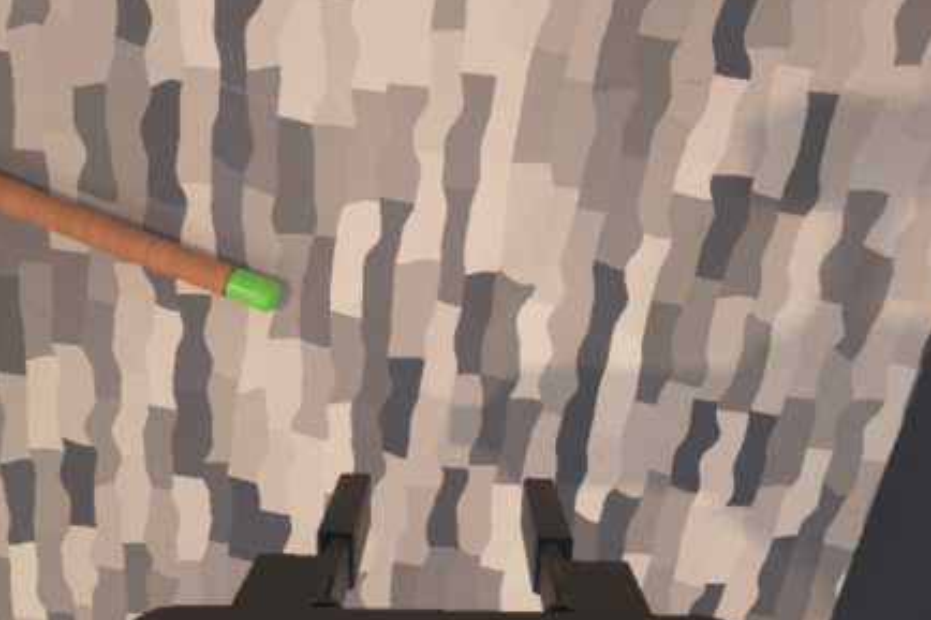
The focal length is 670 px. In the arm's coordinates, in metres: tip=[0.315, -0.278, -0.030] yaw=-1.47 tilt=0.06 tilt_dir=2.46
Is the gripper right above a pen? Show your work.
Pen: at (52, 213)
Going straight down, the gripper lands at: (456, 419)
Offset right in the picture ≈ -0.117 m
Offset up in the picture ≈ 0.060 m
Picture right, in the arm's axes = (cos(yaw), sin(yaw)) = (cos(-1.47), sin(-1.47)) = (0.101, -0.995)
Picture up, in the arm's axes = (-sin(yaw), cos(yaw)) = (0.995, 0.101)
Move = offset right × picture right + offset up × picture up = -0.117 × (0.101, -0.995) + 0.060 × (0.995, 0.101) = (0.048, 0.122) m
New position = tip + move = (0.315, -0.278) + (0.048, 0.122) = (0.363, -0.156) m
Distance to move = √(0.048² + 0.122²) = 0.131 m
Lined up (within 0.02 m)? 0.131 ≥ 0.02, so no
